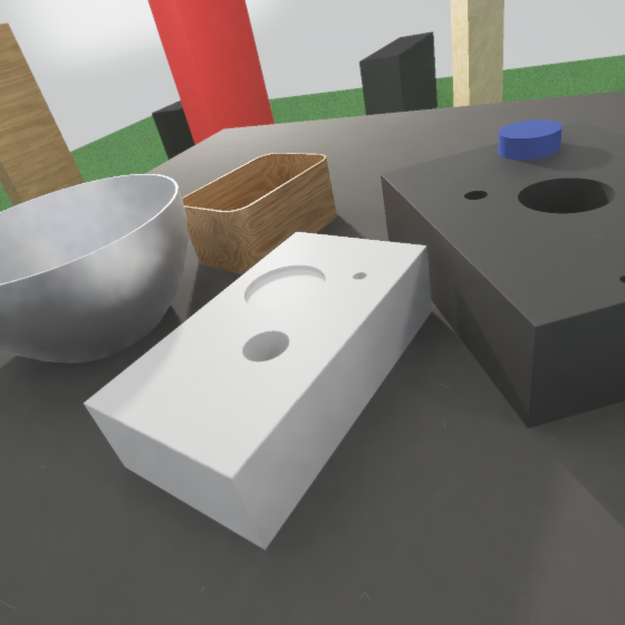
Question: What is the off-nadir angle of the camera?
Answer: About 56°

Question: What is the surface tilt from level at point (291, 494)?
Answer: About 90°

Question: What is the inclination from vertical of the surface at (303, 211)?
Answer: About 0°

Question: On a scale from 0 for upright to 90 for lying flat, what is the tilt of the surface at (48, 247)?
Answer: About 21°

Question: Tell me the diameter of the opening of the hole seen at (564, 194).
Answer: About 2.0 inches

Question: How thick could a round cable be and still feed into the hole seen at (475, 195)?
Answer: About 0.6 inches

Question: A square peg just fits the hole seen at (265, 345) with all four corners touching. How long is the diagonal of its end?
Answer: About 1.0 inches

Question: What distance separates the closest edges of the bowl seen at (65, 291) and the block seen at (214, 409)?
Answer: About 2.1 inches

